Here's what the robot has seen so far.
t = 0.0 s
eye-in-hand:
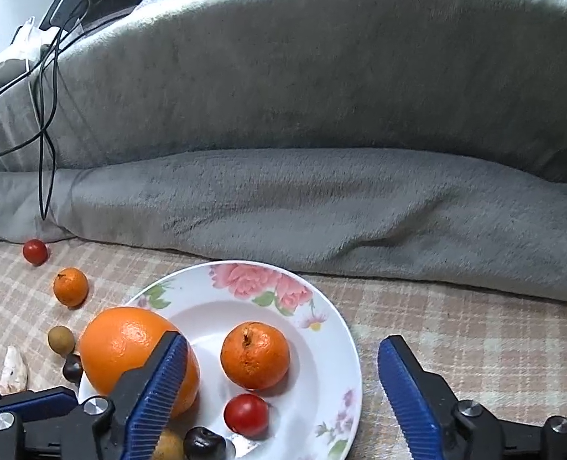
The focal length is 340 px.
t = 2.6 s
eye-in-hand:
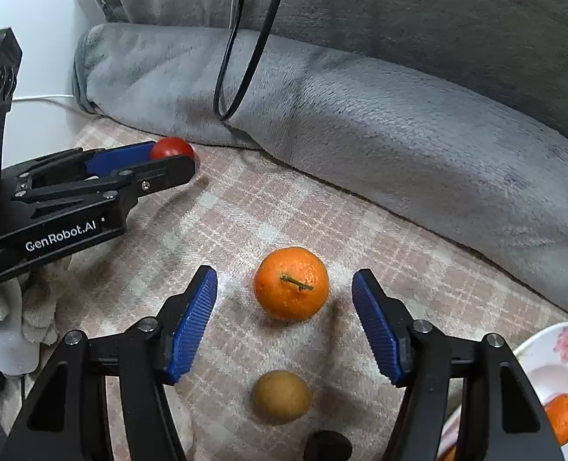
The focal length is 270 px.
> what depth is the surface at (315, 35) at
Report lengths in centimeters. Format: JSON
{"result_cm": 13.3}
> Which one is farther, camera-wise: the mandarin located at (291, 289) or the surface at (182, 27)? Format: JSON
{"result": "surface at (182, 27)"}
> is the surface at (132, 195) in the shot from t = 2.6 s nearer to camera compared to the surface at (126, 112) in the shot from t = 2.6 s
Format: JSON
{"result": true}
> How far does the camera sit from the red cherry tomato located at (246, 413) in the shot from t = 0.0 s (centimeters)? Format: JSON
{"result_cm": 16.5}
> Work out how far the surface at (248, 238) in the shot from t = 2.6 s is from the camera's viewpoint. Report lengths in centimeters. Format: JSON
{"result_cm": 16.0}
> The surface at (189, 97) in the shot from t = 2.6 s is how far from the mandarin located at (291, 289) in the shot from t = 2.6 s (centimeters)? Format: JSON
{"result_cm": 14.9}
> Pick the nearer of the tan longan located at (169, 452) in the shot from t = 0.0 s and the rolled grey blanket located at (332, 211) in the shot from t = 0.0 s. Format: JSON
{"result": "tan longan"}
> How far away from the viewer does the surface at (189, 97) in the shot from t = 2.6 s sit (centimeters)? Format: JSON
{"result_cm": 16.7}
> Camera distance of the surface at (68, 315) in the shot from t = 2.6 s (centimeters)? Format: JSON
{"result_cm": 14.8}
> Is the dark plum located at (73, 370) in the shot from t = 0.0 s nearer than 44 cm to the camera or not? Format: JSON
{"result": true}
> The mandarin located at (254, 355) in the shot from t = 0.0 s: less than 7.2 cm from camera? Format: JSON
{"result": false}
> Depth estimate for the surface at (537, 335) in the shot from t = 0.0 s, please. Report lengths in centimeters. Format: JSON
{"result_cm": 17.8}
